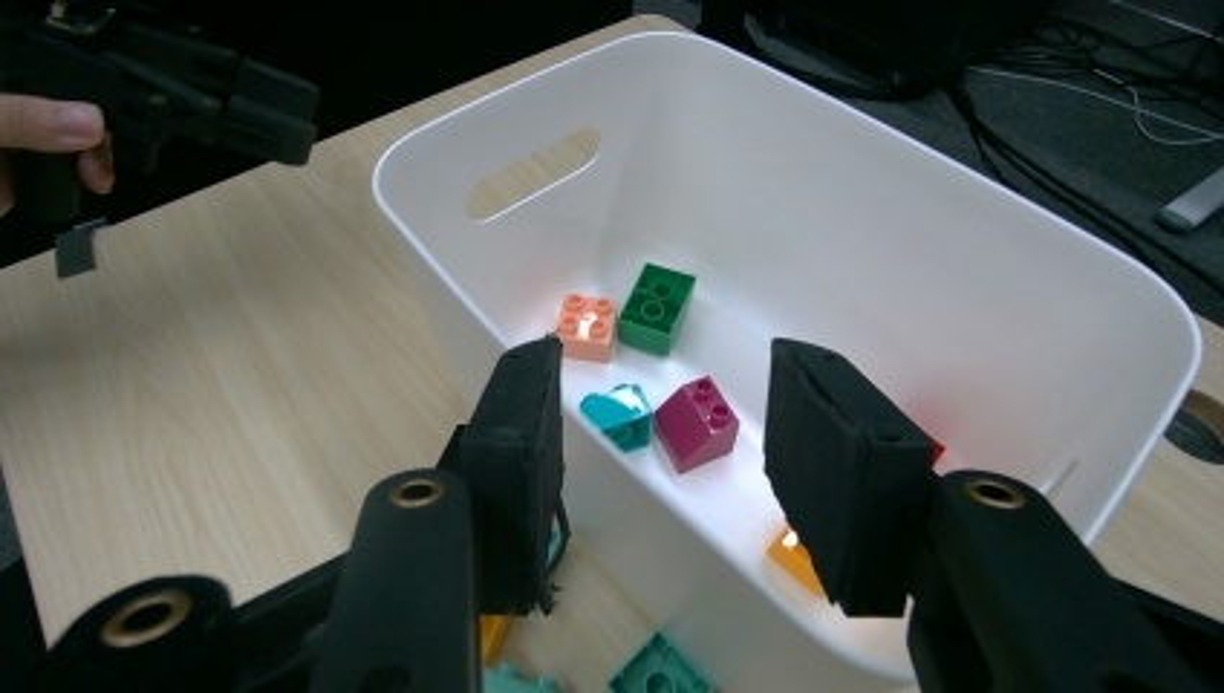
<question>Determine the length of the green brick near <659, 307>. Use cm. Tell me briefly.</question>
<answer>Roughly 5.2 cm.</answer>
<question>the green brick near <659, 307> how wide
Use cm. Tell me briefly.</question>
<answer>3.2 cm wide.</answer>
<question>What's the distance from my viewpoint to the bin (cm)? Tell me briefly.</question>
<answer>About 25.0 cm.</answer>
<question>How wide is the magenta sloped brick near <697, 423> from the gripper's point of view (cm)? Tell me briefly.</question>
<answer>Just about 3.8 cm.</answer>
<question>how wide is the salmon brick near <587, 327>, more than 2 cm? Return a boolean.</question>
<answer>True</answer>
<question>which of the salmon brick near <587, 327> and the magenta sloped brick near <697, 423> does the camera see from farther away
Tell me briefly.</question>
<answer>Farther: the salmon brick</answer>
